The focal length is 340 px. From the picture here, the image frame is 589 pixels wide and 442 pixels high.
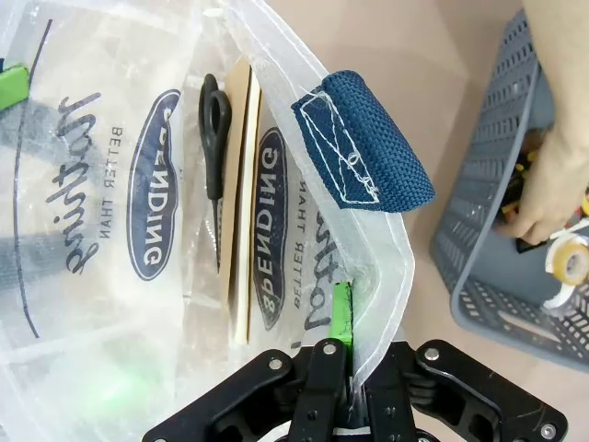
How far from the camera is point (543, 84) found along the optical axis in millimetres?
266

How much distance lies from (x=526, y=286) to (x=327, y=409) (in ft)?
1.088

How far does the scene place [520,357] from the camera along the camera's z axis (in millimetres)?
313

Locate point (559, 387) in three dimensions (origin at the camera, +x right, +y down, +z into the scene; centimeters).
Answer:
(35.9, 20.7, 30.4)

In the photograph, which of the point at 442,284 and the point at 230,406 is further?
the point at 442,284

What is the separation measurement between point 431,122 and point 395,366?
288mm

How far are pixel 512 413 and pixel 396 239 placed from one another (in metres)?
0.066

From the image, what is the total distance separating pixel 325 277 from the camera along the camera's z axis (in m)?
0.144

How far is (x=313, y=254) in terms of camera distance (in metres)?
0.151

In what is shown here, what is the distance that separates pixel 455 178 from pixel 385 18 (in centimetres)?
18.8

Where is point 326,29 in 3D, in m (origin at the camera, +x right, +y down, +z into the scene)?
(0.040, -0.219, 0.318)

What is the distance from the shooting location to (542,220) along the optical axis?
0.710 feet

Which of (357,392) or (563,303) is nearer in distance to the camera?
(357,392)

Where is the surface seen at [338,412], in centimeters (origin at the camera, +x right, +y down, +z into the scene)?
(1.4, 5.1, 8.4)

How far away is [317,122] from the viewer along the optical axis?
0.367 feet

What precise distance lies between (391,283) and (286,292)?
0.070m

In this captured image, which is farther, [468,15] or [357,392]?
[468,15]

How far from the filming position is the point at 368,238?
0.116 m

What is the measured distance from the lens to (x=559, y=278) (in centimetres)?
27.9

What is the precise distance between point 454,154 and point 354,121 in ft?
0.843

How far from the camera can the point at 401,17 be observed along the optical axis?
11.82 inches
